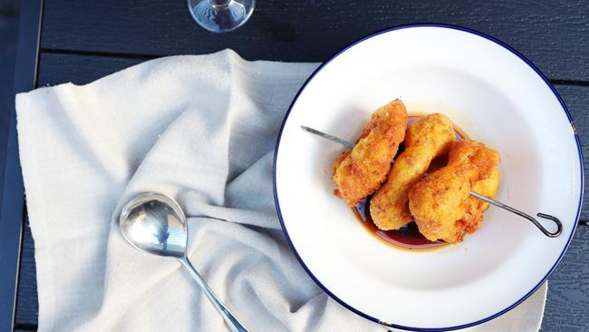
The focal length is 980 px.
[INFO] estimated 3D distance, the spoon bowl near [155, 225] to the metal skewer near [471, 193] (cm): 24.5
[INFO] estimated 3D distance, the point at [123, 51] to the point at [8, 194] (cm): 14.8
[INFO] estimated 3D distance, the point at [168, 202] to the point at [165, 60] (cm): 11.3
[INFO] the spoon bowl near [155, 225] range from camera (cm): 77.0
